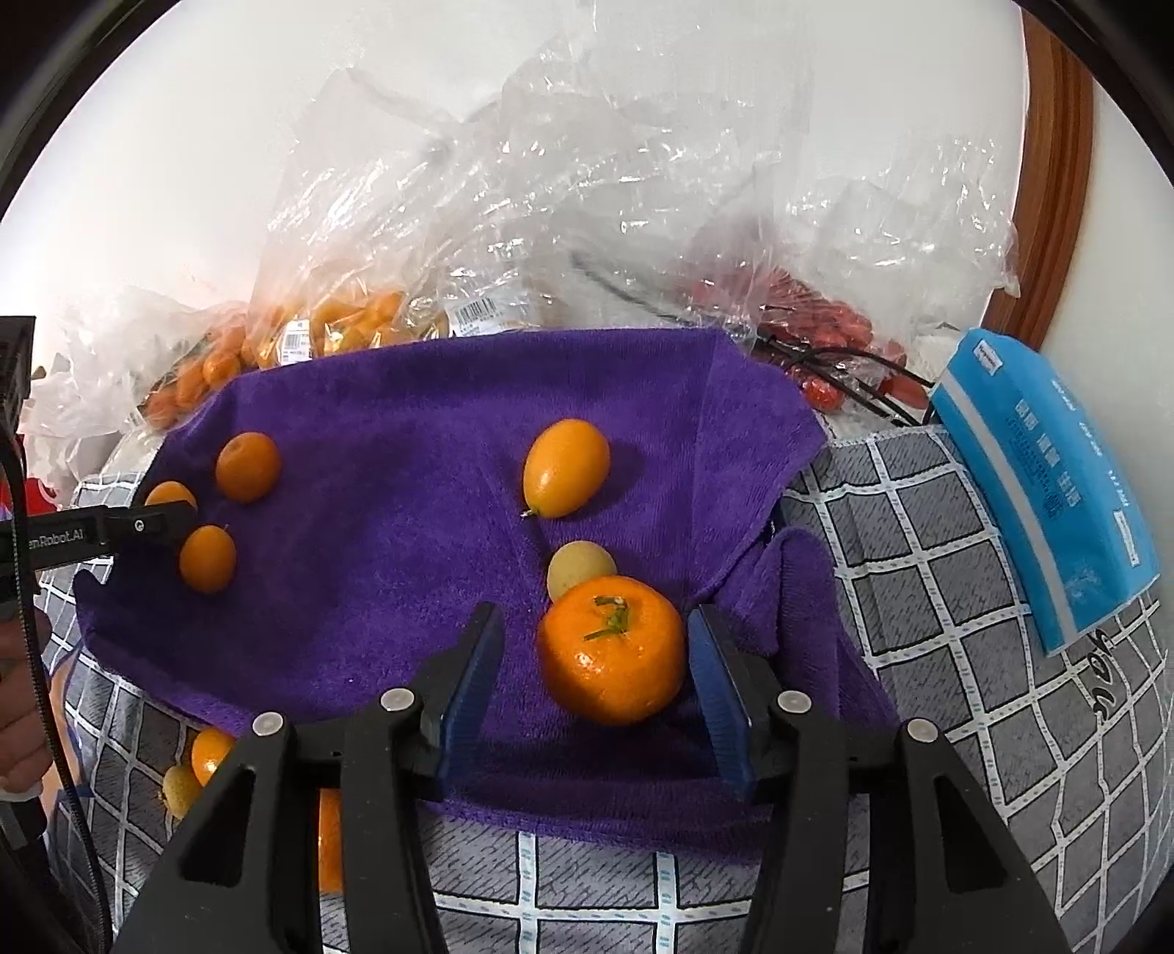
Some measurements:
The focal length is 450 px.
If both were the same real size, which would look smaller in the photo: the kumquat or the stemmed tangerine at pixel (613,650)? the kumquat
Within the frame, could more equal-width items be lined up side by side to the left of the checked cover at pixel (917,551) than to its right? yes
